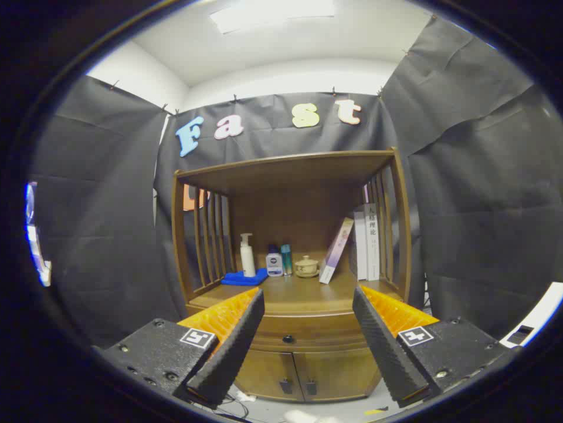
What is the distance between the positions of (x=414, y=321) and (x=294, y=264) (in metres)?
0.671

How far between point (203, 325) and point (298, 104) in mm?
1638

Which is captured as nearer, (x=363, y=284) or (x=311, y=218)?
(x=363, y=284)

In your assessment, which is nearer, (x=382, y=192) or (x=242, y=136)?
(x=382, y=192)

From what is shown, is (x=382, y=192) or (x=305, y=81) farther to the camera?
(x=305, y=81)

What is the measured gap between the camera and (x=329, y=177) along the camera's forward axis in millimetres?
578

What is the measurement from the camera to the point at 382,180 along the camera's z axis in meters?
0.469

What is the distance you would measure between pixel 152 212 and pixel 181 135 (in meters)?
0.754

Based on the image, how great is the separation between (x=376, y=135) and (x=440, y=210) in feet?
2.508

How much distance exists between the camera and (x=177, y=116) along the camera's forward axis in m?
1.392

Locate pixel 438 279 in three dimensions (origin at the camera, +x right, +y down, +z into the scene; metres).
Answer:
(0.820, 0.414, 0.698)

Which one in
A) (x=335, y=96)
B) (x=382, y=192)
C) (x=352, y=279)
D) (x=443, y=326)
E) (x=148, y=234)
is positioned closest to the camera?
(x=443, y=326)

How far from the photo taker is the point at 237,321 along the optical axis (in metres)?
0.094

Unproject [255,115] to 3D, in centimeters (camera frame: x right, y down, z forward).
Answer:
(-22.8, -87.4, 134.9)

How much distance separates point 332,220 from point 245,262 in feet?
1.231

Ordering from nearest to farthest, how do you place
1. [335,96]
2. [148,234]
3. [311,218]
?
[311,218], [148,234], [335,96]

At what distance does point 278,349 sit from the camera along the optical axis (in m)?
0.345

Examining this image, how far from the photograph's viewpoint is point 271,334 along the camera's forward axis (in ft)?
1.178

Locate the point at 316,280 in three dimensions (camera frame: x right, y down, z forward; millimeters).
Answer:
(112, 265, 599)

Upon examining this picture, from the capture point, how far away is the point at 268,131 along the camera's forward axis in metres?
1.307

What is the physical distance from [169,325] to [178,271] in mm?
421

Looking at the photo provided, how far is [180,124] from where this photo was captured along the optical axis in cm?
136.7

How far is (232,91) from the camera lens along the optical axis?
58.22 inches
